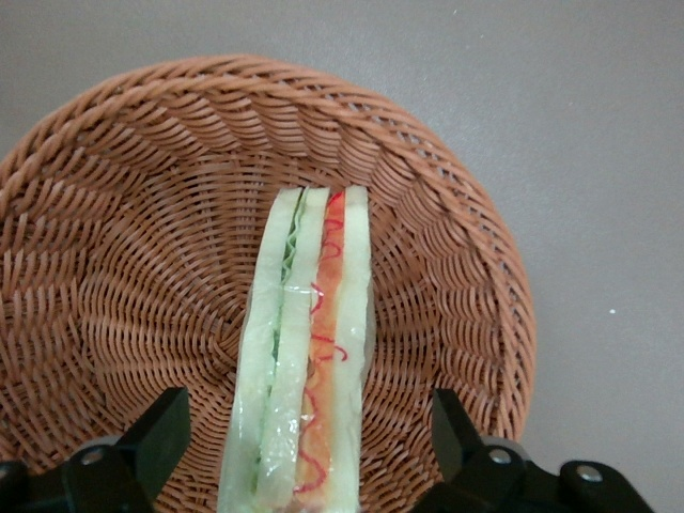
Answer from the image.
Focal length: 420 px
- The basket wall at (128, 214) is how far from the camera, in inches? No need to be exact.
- ~9 in.
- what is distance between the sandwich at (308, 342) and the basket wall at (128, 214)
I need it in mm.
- ~143 mm.
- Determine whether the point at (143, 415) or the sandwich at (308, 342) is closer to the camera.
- The point at (143, 415).
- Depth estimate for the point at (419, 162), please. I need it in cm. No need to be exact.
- ~18 cm.
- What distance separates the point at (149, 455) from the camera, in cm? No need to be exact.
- ~12 cm.
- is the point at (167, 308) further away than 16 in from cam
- No.
